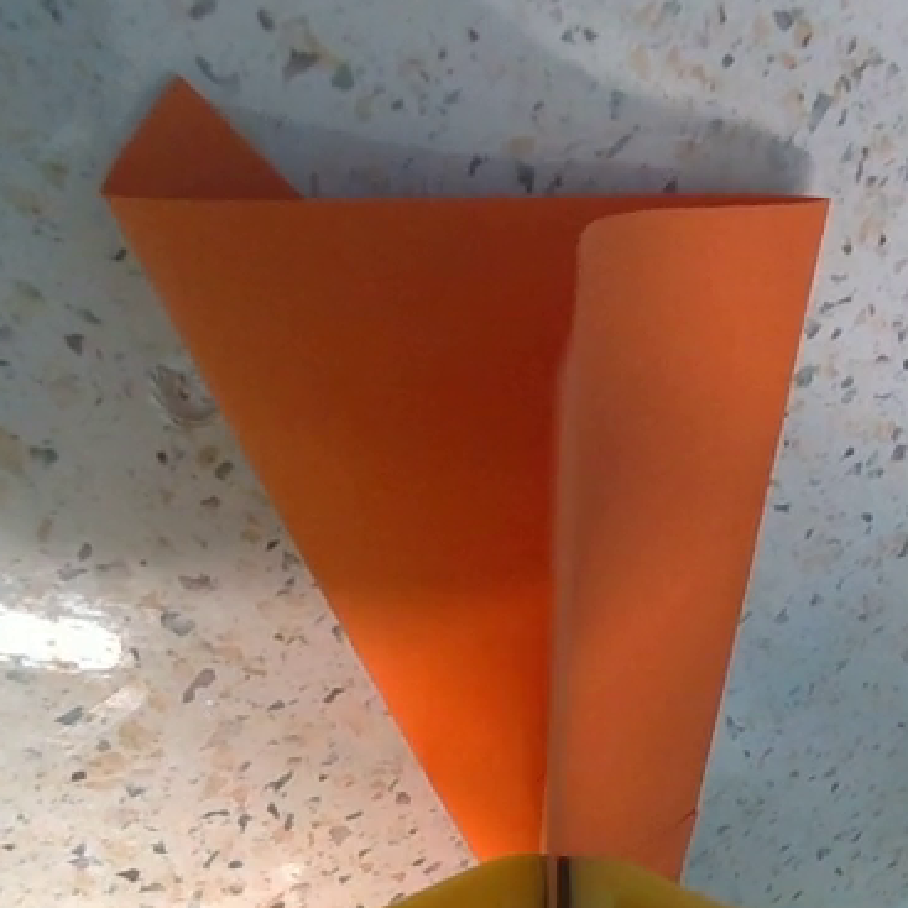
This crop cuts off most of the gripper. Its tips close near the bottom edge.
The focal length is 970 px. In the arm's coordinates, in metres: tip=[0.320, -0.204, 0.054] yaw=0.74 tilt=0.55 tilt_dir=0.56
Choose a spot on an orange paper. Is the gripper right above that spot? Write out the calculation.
Orange paper: at (505, 406)
Where the gripper would land: (394, 670)
Offset right in the picture ≈ 0.017 m
Offset up in the picture ≈ 0.033 m
Picture right, in the arm's axes = (cos(yaw), sin(yaw)) = (cos(0.74), sin(0.74)) = (0.738, 0.674)
Picture up, in the arm's axes = (-sin(yaw), cos(yaw)) = (-0.674, 0.738)
Move = offset right · picture right + offset up · picture up = 0.017 · (0.738, 0.674) + 0.033 · (-0.674, 0.738) = (-0.010, 0.036) m
New position = tip + move = (0.320, -0.204) + (-0.010, 0.036) = (0.310, -0.168) m
Length of the move = √((-0.010)² + 0.036²) = 0.037 m
Lined up (within 0.02 m)? 0.037 ≥ 0.02, so no
